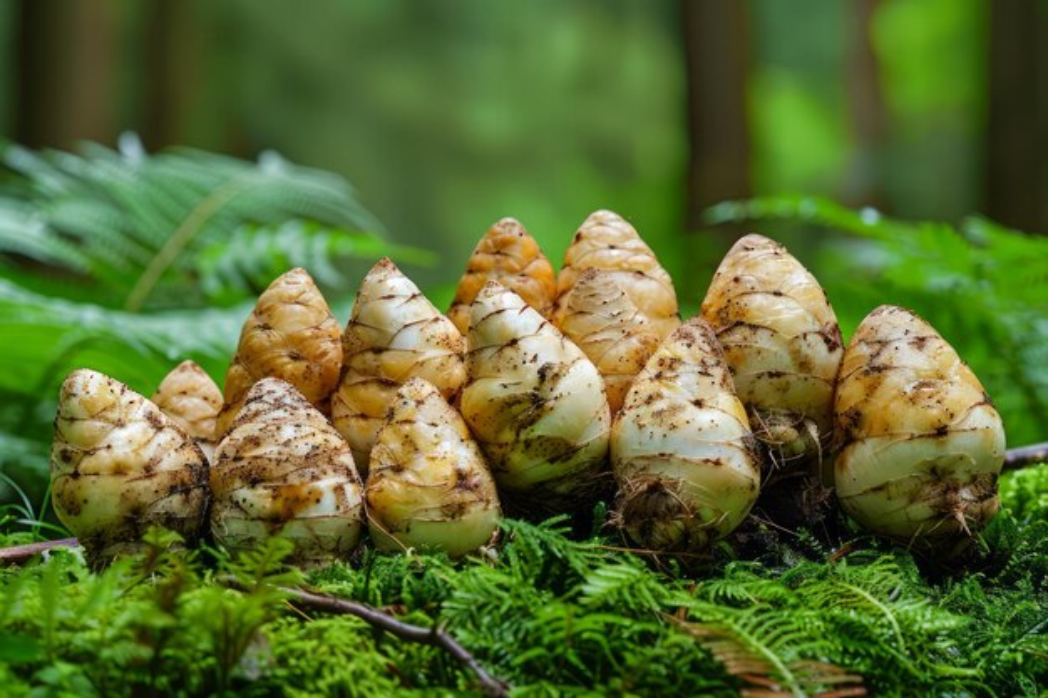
the soil-covered tuber at [916, 436] physical width ... 59 mm
the soil-covered tuber at [916, 436] span ... 94 mm
viewer distance to the cluster of tubers ... 543 mm
